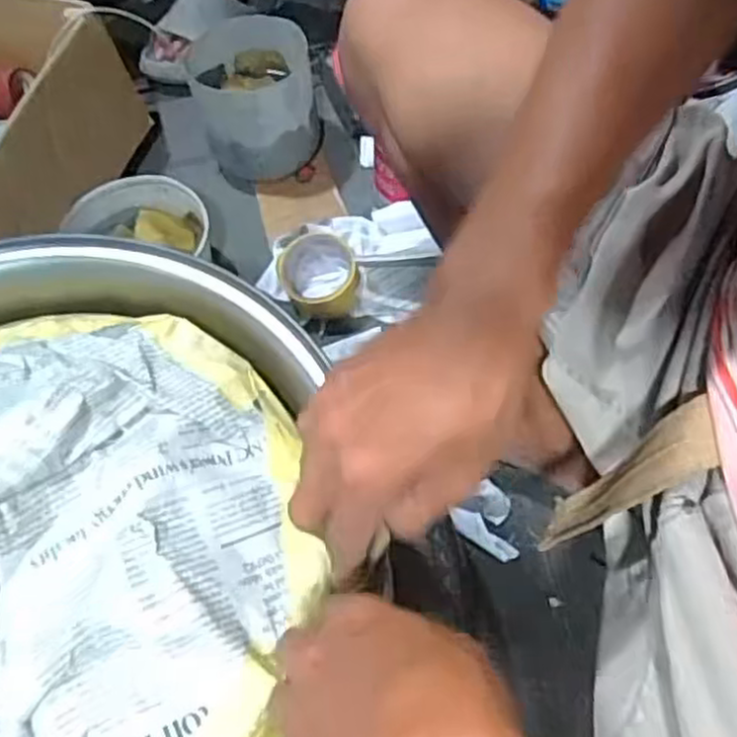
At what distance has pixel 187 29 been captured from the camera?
1.02 metres

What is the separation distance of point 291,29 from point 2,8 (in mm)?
341

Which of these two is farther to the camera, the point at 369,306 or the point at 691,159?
the point at 369,306

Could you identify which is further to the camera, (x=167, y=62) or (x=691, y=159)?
(x=167, y=62)

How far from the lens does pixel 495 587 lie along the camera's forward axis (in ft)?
2.29

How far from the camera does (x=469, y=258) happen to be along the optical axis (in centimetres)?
31.5

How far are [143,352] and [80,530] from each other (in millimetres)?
113

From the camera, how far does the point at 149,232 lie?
0.84 meters

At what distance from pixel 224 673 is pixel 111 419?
0.16 m

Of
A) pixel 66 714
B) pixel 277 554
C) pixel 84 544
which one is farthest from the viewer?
pixel 277 554

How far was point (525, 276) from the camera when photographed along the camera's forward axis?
0.31 metres

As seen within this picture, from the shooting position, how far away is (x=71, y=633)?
1.183 feet

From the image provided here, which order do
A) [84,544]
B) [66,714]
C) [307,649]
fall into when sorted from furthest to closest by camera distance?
[84,544], [66,714], [307,649]

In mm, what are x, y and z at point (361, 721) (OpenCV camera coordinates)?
(-3, 112, 244)

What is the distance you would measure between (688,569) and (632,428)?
14.7 cm

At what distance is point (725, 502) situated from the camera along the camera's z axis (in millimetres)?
368

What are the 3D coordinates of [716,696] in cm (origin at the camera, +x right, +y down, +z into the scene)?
(14.8, 13.8, 32.8)

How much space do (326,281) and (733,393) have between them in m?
0.55

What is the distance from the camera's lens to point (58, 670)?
0.36 metres

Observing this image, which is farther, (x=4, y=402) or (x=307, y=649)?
(x=4, y=402)

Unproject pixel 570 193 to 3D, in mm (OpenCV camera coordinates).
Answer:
(85, -74, 308)

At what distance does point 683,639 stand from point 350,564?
0.15 m

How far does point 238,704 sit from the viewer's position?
1.226 feet
